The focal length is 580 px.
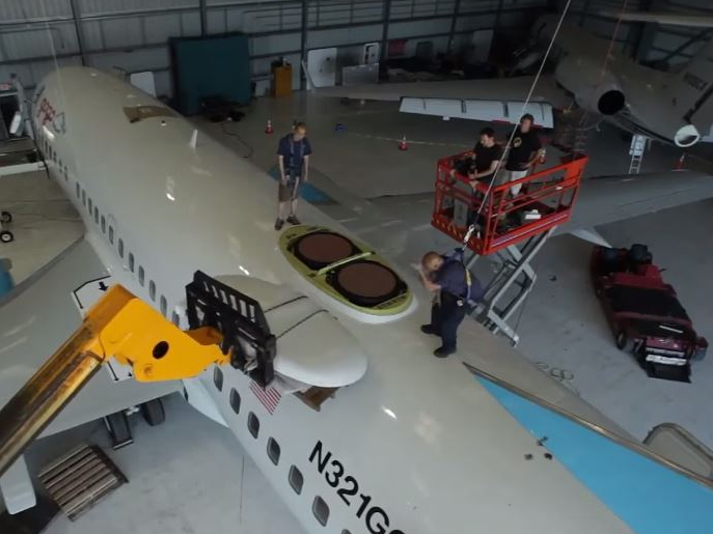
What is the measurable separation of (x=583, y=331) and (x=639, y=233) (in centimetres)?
533

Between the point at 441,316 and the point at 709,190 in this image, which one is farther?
the point at 709,190

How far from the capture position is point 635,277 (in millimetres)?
13403

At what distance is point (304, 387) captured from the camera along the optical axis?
5.20 metres

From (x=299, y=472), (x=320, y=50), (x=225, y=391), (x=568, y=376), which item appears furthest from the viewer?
(x=320, y=50)

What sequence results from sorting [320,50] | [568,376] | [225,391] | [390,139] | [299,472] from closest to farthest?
[299,472], [225,391], [568,376], [390,139], [320,50]

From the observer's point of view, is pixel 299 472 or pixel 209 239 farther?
pixel 209 239

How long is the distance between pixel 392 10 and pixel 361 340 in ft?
85.3

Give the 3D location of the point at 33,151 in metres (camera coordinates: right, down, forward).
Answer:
(-8.42, -3.00, 14.75)

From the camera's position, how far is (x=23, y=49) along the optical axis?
19.7m

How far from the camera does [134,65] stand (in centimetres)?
2224

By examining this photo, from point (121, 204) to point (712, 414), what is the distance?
1110 centimetres

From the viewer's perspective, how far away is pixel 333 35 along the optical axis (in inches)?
1071

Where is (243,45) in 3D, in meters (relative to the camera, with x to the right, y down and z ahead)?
(-4.72, -9.23, 24.00)

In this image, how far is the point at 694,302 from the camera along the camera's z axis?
547 inches

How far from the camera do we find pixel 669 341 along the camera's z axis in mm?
11435

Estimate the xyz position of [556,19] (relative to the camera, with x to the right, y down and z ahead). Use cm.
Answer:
(906, -1125, 2693)

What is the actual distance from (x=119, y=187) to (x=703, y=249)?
578 inches

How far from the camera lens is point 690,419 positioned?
1070 cm

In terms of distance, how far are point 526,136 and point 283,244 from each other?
4.31 meters

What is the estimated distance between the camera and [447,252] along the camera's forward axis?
38.9 ft

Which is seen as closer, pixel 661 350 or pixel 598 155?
pixel 661 350

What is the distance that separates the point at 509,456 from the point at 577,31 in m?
22.7
